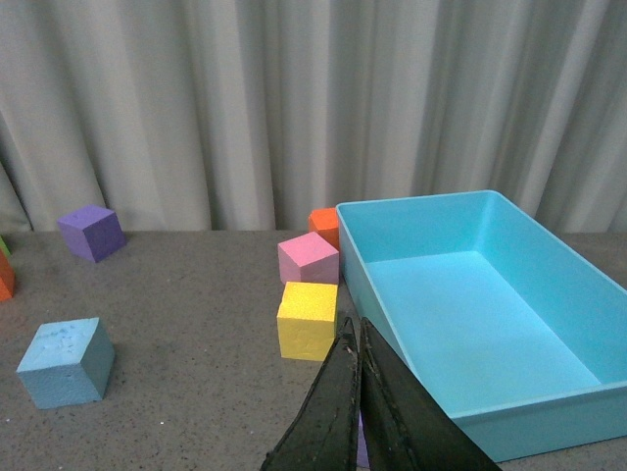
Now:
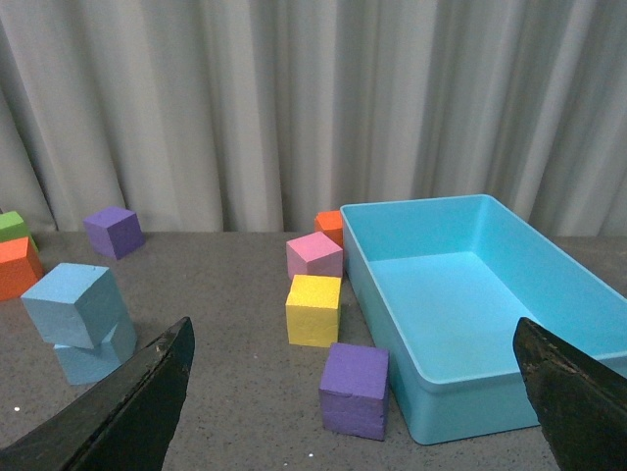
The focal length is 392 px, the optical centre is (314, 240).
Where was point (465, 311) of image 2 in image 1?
[471, 318]
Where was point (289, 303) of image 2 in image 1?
[281, 315]
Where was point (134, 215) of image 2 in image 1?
[114, 214]
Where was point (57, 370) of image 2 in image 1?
[24, 392]
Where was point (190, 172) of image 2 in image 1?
[173, 167]
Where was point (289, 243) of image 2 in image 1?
[281, 245]
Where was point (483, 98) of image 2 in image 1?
[489, 86]
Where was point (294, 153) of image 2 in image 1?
[285, 146]
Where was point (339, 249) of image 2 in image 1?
[335, 252]
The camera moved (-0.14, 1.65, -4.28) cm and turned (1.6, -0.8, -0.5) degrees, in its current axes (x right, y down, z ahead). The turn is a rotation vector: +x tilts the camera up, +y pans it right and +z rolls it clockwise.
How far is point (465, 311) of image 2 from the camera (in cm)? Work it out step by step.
In image 1: (471, 318)
Lens distortion: small
With the camera's turn undone = (471, 318) rotated by (-1.6, 0.8, 0.5) degrees = (478, 331)
Shift in y = 331 − 311 = 20 px
Pixels from centre = 331 − 240 = 91 px
Depth = (focal length × move down − pixels from centre × move ahead) / shift = (392 × 1.65 − 91 × (-4.28)) / 20 = (646.8 − (-389.48)) / 20 = 1036.28 / 20 = 51.8 cm
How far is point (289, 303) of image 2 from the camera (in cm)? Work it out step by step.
In image 1: (281, 315)
Lens distortion: small
With the camera's turn undone = (281, 315) rotated by (-1.6, 0.8, 0.5) degrees = (286, 326)
Shift in y = 326 − 303 = 23 px
Pixels from centre = 326 − 240 = 86 px
Depth = (focal length × move down − pixels from centre × move ahead) / shift = (392 × 1.65 − 86 × (-4.28)) / 23 = (646.8 − (-368.08)) / 23 = 1014.88 / 23 = 44.1 cm
